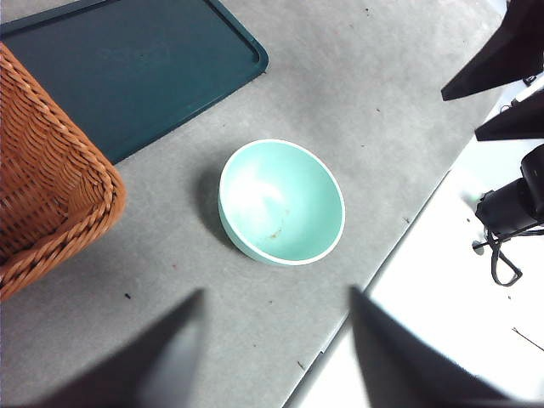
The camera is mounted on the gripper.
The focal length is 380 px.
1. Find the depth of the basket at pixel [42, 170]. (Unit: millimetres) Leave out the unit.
299
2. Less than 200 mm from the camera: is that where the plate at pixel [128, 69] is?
no
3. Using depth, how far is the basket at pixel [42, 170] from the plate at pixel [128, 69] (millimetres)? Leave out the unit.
146
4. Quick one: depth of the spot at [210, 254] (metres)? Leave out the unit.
0.350
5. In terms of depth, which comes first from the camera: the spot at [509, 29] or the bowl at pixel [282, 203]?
spot at [509, 29]
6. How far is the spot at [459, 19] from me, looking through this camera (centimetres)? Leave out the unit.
73.3
